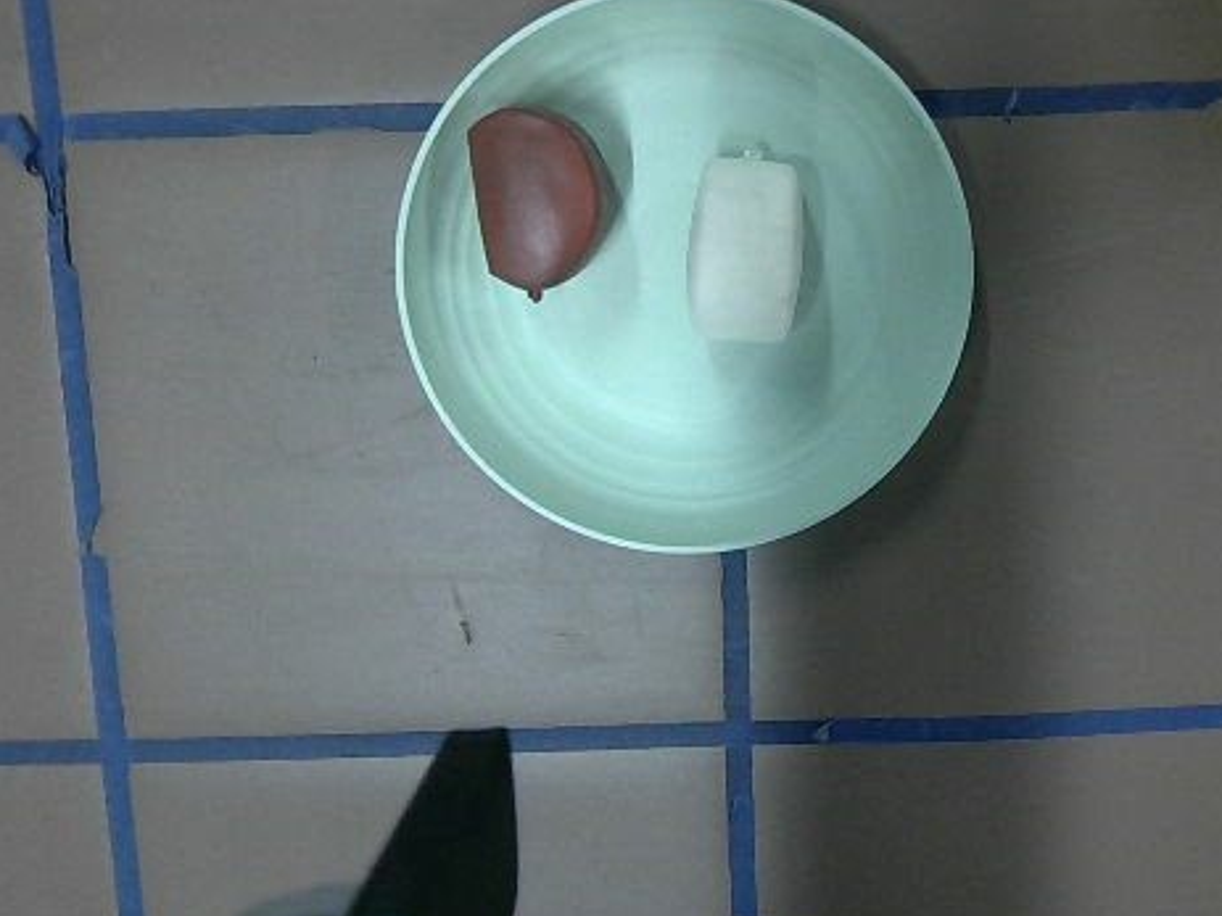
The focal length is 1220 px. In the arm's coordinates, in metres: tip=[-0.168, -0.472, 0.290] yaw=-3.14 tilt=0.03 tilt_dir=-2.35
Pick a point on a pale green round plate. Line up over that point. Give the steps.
Pale green round plate: at (661, 439)
Going straight down, the gripper lands at: (805, 402)
Offset right in the picture ≈ -0.054 m
Offset up in the picture ≈ -0.013 m
Picture right, in the arm's axes = (cos(yaw), sin(yaw)) = (cos(-3.14), sin(-3.14)) = (-1.000, -0.002)
Picture up, in the arm's axes = (-sin(yaw), cos(yaw)) = (0.002, -1.000)
Move = offset right · picture right + offset up · picture up = -0.054 · (-1.000, -0.002) + (-0.013) · (0.002, -1.000) = (0.054, 0.013) m
New position = tip + move = (-0.168, -0.472) + (0.054, 0.013) = (-0.114, -0.459) m
Length of the move = √(0.054² + 0.013²) = 0.056 m
Lined up before moving (within 0.02 m)? 0.056 ≥ 0.02, so no
